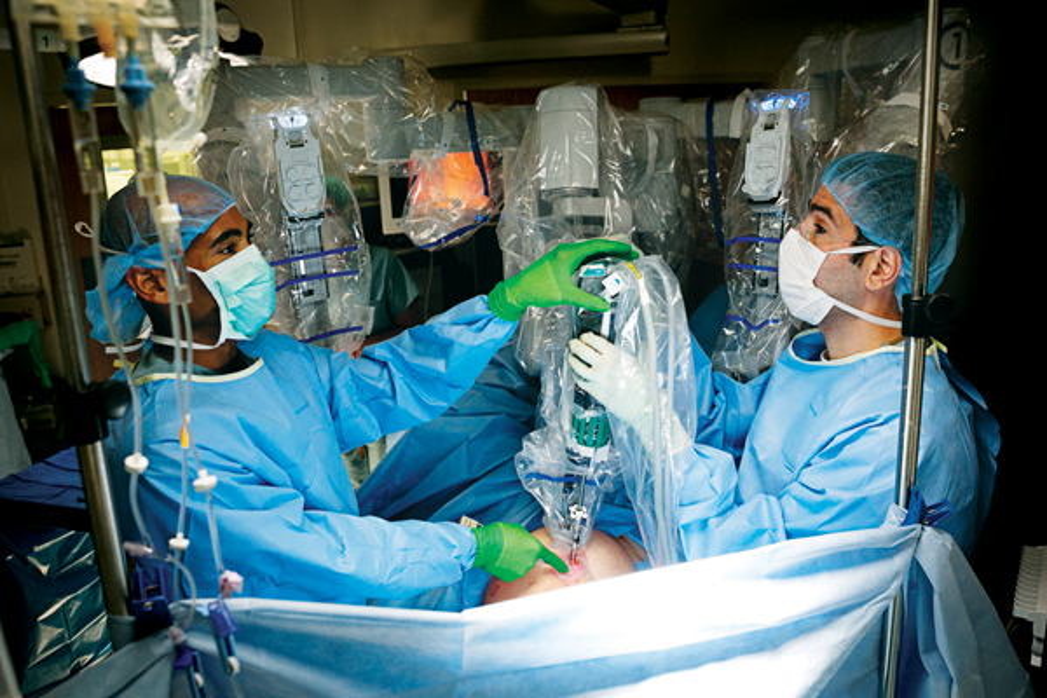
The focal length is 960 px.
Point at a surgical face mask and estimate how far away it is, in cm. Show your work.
Location: (238, 295)
Edges: (203, 348), (262, 257)
Size in the image = sqrt((262 - 203)**2 + (348 - 257)**2) = 108 px
Actual size ~ 14.5 cm
Distance from the camera = focal length * actual size / size in the image = 960 * 14.5 / 108 = 128.9 cm
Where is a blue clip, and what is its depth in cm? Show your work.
Location: (224, 634)
Edges: (215, 601), (232, 672)
Size in the image = sqrt((232 - 215)**2 + (672 - 601)**2) = 73 px
Actual size ~ 7.4 cm
Distance from the camera = focal length * actual size / size in the image = 960 * 7.4 / 73 = 97.3 cm
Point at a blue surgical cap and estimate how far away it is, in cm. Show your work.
Location: (143, 246)
Edges: (91, 335), (194, 178)
Size in the image = sqrt((194 - 91)**2 + (335 - 178)**2) = 188 px
Actual size ~ 23.9 cm
Distance from the camera = focal length * actual size / size in the image = 960 * 23.9 / 188 = 122.0 cm
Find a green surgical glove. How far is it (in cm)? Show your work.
Location: (554, 280)
Edges: (491, 307), (632, 246)
Size in the image = sqrt((632 - 491)**2 + (307 - 246)**2) = 154 px
Actual size ~ 21.6 cm
Distance from the camera = focal length * actual size / size in the image = 960 * 21.6 / 154 = 134.6 cm
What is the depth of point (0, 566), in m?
1.590
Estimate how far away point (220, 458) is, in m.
1.210
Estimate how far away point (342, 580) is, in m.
1.232
